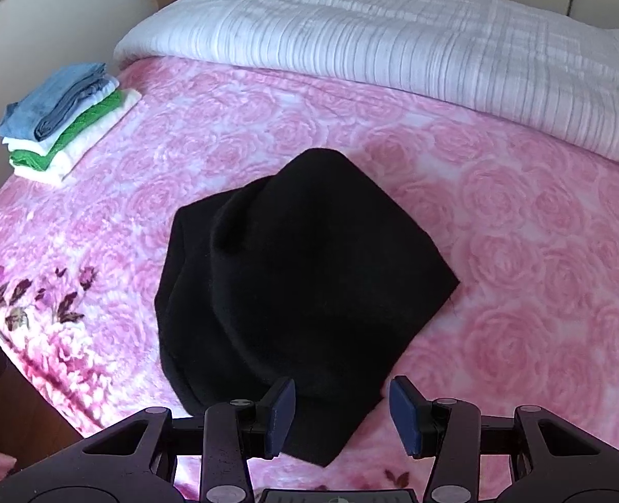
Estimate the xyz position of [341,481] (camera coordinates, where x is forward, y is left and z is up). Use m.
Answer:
(0.361, -0.031, -0.244)

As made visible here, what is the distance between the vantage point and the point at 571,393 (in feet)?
1.250

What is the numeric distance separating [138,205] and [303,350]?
0.432 metres

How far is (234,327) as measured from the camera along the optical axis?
1.331 ft

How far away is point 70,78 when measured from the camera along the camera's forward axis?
2.281 ft

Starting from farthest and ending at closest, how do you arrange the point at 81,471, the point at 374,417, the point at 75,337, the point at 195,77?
the point at 195,77 > the point at 75,337 > the point at 374,417 > the point at 81,471

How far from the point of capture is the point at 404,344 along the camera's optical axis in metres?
0.443

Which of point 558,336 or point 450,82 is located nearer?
point 558,336

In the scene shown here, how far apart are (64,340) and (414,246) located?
526 mm

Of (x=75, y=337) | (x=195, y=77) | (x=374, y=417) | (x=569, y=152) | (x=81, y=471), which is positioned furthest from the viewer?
(x=195, y=77)

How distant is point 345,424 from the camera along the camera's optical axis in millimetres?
371

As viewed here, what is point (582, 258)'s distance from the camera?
0.486 metres

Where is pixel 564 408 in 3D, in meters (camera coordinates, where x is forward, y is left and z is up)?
(0.372, -0.314, -0.186)

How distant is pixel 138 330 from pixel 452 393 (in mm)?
422

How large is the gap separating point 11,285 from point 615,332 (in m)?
1.020

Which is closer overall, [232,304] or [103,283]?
[232,304]

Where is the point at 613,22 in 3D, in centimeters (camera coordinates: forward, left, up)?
(117.3, -139.0, 117.8)

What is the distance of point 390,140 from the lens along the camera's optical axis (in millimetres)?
662

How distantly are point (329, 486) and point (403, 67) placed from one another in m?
0.717

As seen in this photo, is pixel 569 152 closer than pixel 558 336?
No

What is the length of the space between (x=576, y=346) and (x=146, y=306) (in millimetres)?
602

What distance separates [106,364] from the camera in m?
0.472

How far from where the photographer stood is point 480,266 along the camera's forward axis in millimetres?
505
